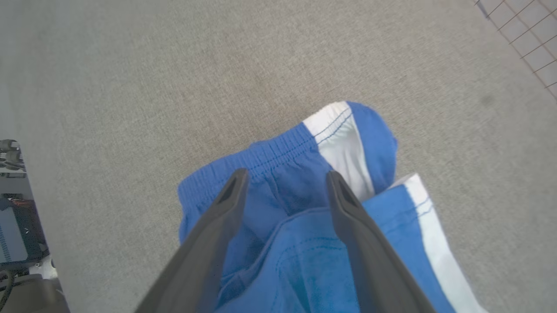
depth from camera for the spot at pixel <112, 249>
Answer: Approx. 16.1 cm
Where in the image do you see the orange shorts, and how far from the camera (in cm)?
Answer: I can't see the orange shorts here.
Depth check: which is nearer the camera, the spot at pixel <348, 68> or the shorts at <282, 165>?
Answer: The shorts at <282, 165>
